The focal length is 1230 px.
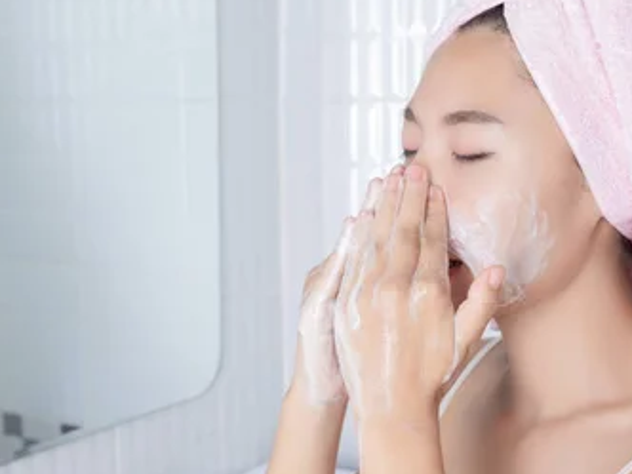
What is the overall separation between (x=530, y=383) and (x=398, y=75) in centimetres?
77

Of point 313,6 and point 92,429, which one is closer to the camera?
point 92,429

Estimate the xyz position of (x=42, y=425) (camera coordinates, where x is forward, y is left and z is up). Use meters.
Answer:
(1.43, 0.32, -0.22)

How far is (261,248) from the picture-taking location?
1816mm

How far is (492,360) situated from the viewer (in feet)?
3.87

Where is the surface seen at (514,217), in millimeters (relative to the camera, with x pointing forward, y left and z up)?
(947, -153, 14)

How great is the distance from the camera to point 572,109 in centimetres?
93

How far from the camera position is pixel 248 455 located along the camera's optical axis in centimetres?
180

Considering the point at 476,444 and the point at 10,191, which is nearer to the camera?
the point at 476,444

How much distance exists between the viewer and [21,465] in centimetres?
138

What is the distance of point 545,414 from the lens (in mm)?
1059

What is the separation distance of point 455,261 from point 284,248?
859 millimetres

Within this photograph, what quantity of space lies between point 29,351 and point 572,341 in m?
0.69

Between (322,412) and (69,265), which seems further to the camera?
(69,265)

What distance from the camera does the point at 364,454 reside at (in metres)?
0.85

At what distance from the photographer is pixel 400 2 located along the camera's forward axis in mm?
1729

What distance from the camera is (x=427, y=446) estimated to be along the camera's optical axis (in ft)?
2.76

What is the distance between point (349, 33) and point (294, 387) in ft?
2.75

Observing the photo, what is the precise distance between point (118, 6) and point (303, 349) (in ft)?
2.30

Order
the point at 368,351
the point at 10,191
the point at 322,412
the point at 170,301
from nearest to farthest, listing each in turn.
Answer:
the point at 368,351
the point at 322,412
the point at 10,191
the point at 170,301

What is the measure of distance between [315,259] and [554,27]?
94 cm

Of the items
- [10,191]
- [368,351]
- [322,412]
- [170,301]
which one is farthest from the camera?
[170,301]

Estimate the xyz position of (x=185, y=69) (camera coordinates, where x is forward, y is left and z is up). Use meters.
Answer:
(1.67, 0.18, 0.23)
